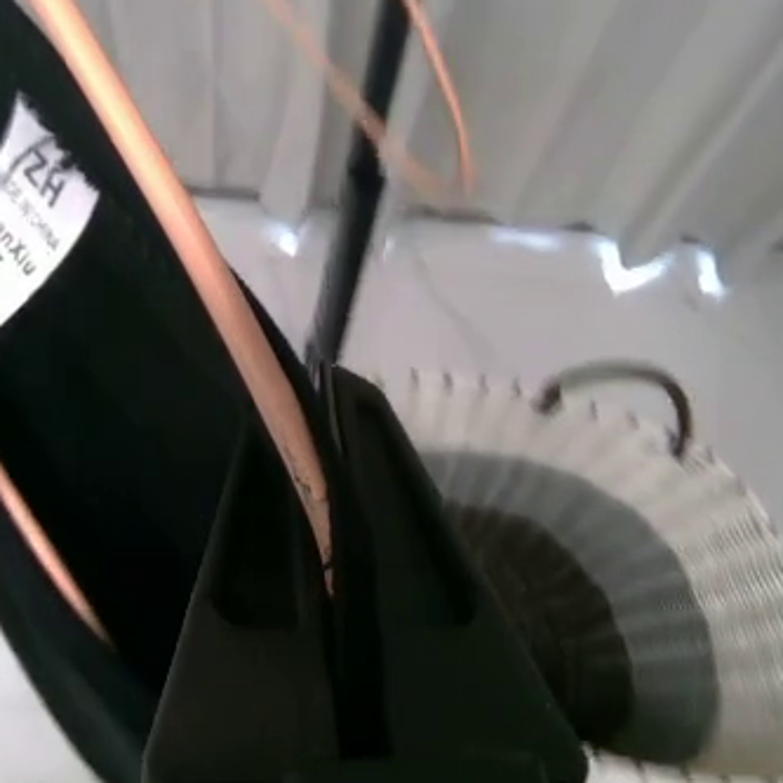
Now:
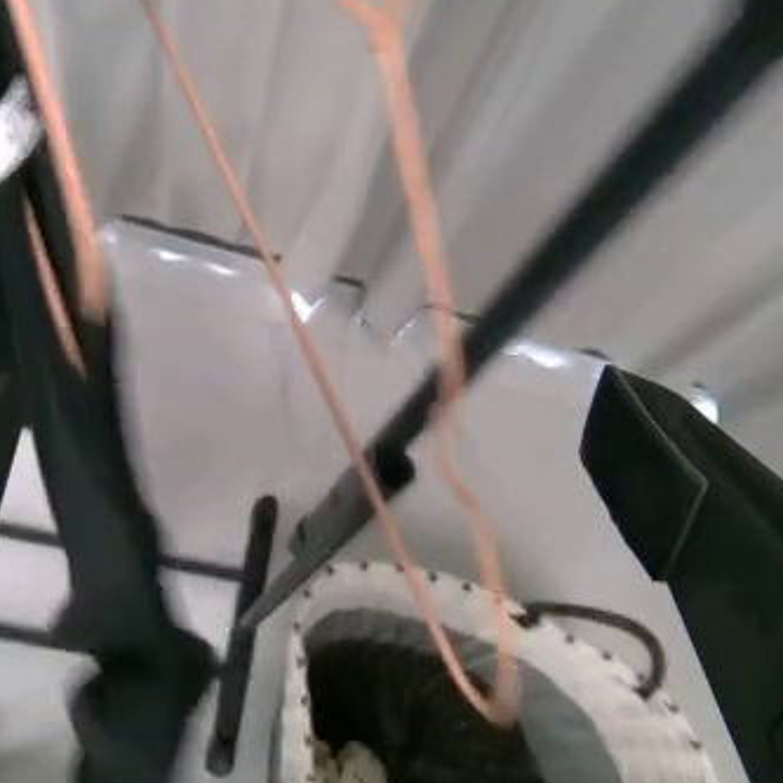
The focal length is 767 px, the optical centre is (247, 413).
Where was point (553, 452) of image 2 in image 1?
[559, 325]
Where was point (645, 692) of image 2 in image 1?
[677, 450]
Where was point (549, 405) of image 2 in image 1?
[545, 283]
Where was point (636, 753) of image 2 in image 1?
[685, 526]
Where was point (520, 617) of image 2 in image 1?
[539, 402]
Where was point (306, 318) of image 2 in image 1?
[294, 246]
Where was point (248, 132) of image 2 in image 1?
[201, 64]
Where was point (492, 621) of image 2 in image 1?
[515, 422]
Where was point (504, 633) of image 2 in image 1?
[530, 436]
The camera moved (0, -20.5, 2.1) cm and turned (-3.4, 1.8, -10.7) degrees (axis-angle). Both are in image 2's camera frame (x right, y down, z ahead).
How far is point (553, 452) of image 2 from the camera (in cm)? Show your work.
In image 1: (559, 325)
Lens distortion: small
With the camera's turn undone = (559, 325) rotated by (3.4, -1.8, 10.7) degrees = (548, 337)
Parallax in y = 337 − 452 = -115 px
Pixels from centre = 337 − 413 = -76 px
Depth = (focal length × move down − pixels from centre × move ahead) / parallax = (767 × (-20.5) − (-76) × 2.1) / (-115) = (-15723.5 − (-159.6)) / (-115) = -15563.9 / (-115) = 135.3 cm
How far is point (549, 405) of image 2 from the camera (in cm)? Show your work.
In image 1: (545, 283)
Lens distortion: small
With the camera's turn undone = (545, 283) rotated by (3.4, -1.8, 10.7) degrees = (543, 293)
Parallax in y = 293 − 405 = -112 px
Pixels from centre = 293 − 413 = -120 px
Depth = (focal length × move down − pixels from centre × move ahead) / parallax = (767 × (-20.5) − (-120) × 2.1) / (-112) = (-15723.5 − (-252)) / (-112) = -15471.5 / (-112) = 138.1 cm
